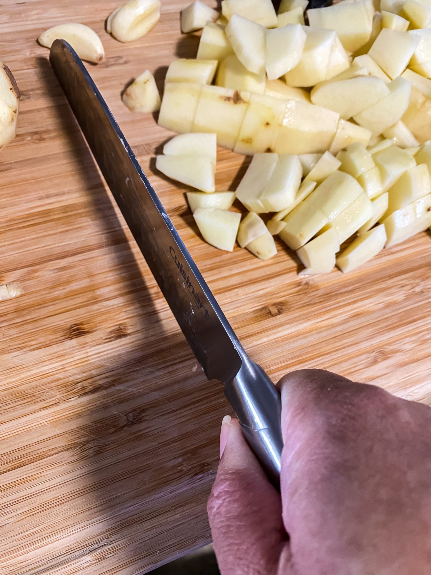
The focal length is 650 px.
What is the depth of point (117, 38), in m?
0.39
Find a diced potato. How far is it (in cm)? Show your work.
Pixel: (350, 95)
Edge pixels: (311, 100), (388, 89)
Span in pixels = √((388 − 311)² + (100 − 89)²) = 78 px
True span ≈ 4.4 cm
Distance from the camera = focal length × true span / span in pixels = 650 × 4.4 / 78 = 36.7 cm
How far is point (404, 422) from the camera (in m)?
0.21
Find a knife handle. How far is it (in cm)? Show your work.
Pixel: (258, 415)
Edge pixels: (243, 358), (279, 488)
Span in pixels = √((279 − 243)² + (488 − 358)²) = 135 px
True span ≈ 4.9 cm
Distance from the camera = focal length × true span / span in pixels = 650 × 4.9 / 135 = 23.6 cm
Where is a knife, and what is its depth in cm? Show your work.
Pixel: (173, 267)
Edge pixels: (53, 43), (277, 485)
Span in pixels = √((277 − 53)² + (485 − 43)²) = 496 px
True span ≈ 22.0 cm
Distance from the camera = focal length × true span / span in pixels = 650 × 22.0 / 496 = 28.8 cm
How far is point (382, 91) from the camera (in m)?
0.37
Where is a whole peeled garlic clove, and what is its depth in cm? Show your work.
Pixel: (76, 40)
Edge pixels: (45, 30), (104, 50)
Span in pixels = √((104 − 45)² + (50 − 30)²) = 62 px
True span ≈ 3.5 cm
Distance from the camera = focal length × true span / span in pixels = 650 × 3.5 / 62 = 36.7 cm
